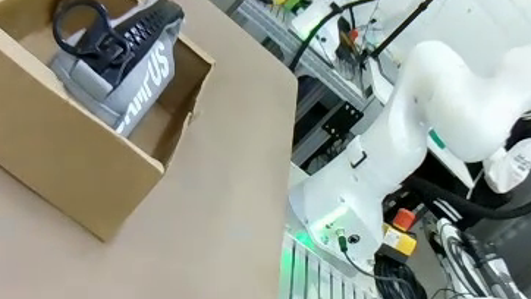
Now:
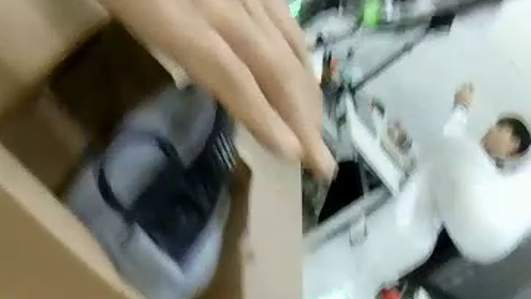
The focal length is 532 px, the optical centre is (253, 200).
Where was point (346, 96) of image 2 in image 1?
[368, 57]
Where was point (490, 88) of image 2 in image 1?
[518, 39]
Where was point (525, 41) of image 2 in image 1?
out of view
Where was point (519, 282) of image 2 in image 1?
out of view
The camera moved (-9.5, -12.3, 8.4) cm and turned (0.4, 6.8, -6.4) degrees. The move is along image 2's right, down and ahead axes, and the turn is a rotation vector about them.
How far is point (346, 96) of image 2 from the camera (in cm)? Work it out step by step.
Same point in image 1: (368, 57)
Lens distortion: too large to triangulate
Estimated depth ~ 220.8 cm
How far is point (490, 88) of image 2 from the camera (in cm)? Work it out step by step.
Same point in image 1: (518, 39)
Lens distortion: too large to triangulate
Estimated depth ~ 334.8 cm
